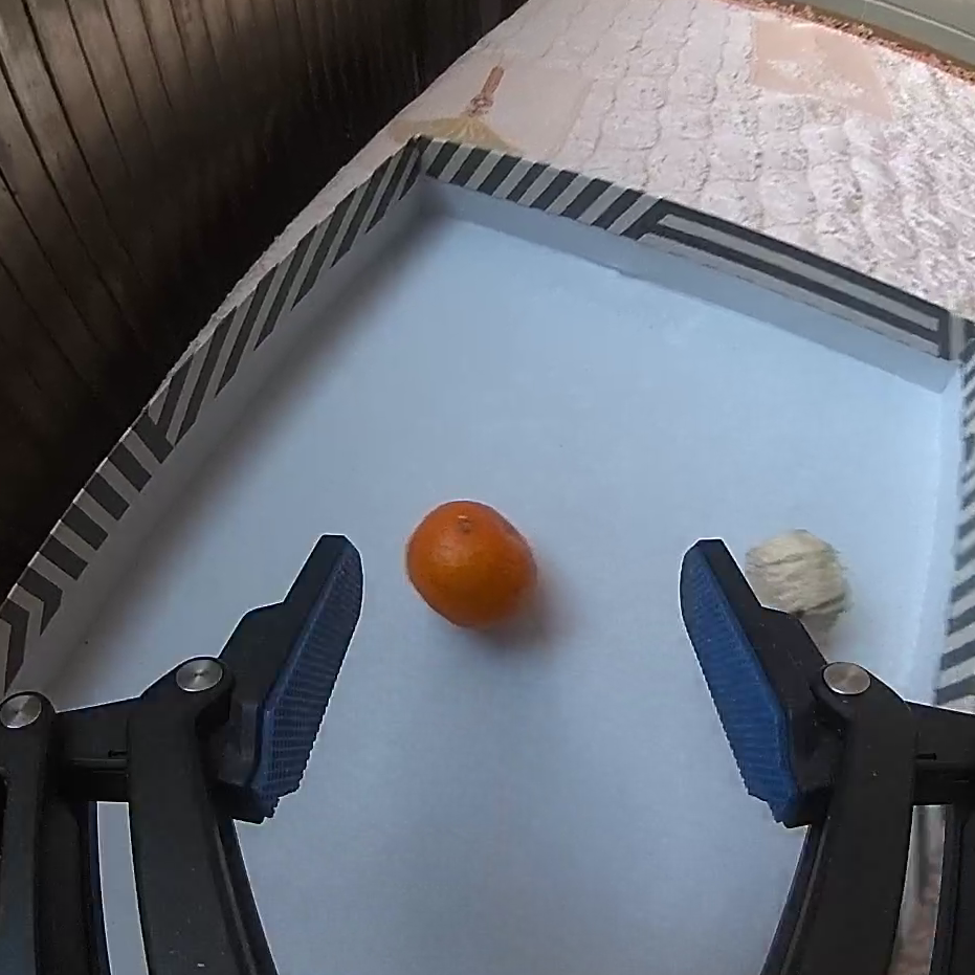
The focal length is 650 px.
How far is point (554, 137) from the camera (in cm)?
30.0
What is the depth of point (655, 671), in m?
0.153
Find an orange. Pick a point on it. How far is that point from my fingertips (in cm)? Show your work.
Where the fingertips would meet: pixel (516, 567), depth ~ 13.1 cm
Orange: pixel (471, 567), depth ~ 14.0 cm
Ahead = object depth - fingertip depth = 14.0 - 13.1 = 0.9 cm
Right of the fingertips ~ -1.0 cm
Down from the fingertips ~ 0.3 cm
Total distance = sqrt(ahead**2 + right**2 + down**2) = sqrt(0.9**2 + (-1.0)**2 + 0.3**2) = 1.4 cm
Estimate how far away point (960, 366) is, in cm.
19.1
